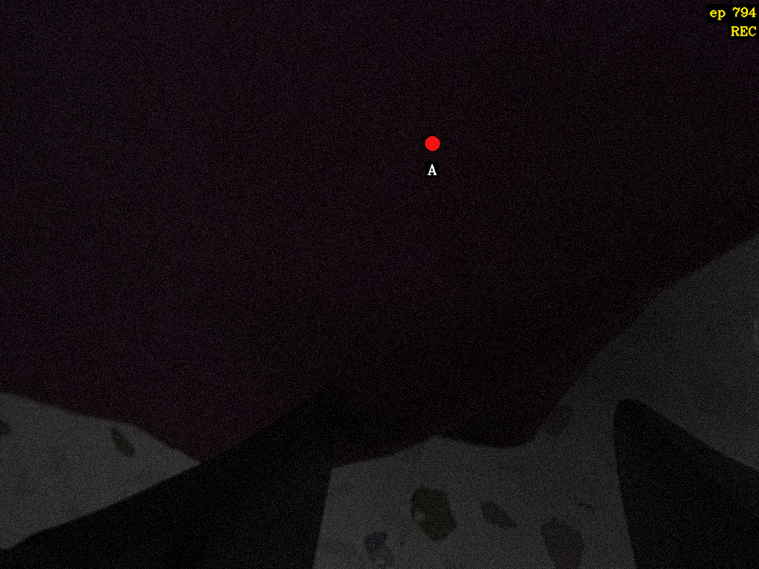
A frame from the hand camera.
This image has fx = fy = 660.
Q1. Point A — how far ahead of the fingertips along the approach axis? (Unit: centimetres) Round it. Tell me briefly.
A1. About 1 centimetre.

